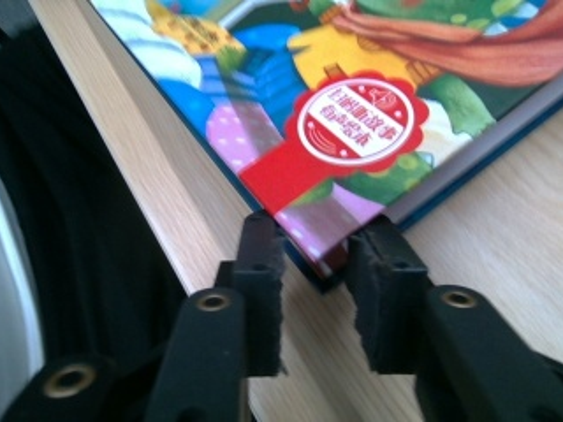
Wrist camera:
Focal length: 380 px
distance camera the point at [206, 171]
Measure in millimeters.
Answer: about 145 millimeters
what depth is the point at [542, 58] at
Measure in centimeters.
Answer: about 9.2 centimeters
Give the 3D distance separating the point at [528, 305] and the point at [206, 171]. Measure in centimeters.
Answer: about 11.3 centimeters
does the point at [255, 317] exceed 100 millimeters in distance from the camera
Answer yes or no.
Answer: no
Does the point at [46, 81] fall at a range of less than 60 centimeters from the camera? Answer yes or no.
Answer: yes
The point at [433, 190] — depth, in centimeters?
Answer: about 9.9 centimeters
